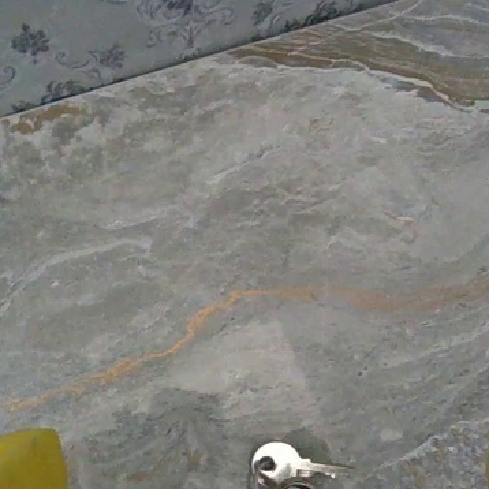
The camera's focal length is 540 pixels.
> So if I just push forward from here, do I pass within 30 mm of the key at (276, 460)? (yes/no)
no
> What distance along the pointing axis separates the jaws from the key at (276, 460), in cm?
I'd say 4.4 cm.
